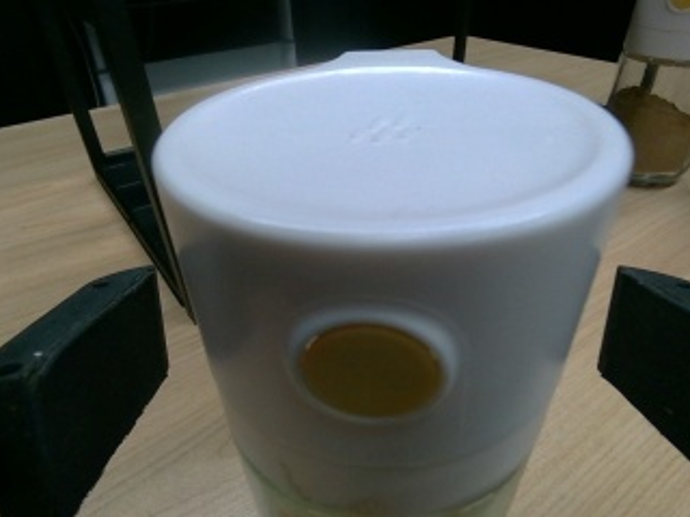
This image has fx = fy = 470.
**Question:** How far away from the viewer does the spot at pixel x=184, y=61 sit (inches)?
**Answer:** 59.8 in

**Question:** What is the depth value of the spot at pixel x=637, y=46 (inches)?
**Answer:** 11.2 in

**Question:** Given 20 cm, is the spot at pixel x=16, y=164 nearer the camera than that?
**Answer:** no

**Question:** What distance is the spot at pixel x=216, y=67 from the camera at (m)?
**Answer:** 1.580 m

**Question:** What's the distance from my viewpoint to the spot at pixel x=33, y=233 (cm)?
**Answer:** 30.4 cm

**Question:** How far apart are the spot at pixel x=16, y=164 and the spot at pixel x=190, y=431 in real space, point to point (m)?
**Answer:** 0.346 m

